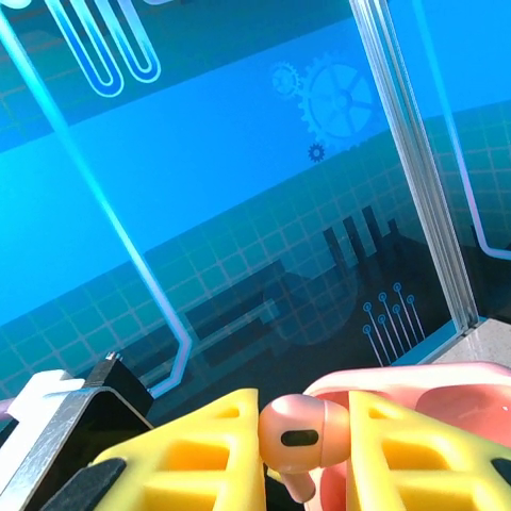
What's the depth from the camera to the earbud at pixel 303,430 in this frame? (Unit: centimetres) About 8.0 centimetres from the camera.
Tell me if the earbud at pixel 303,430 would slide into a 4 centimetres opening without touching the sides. yes
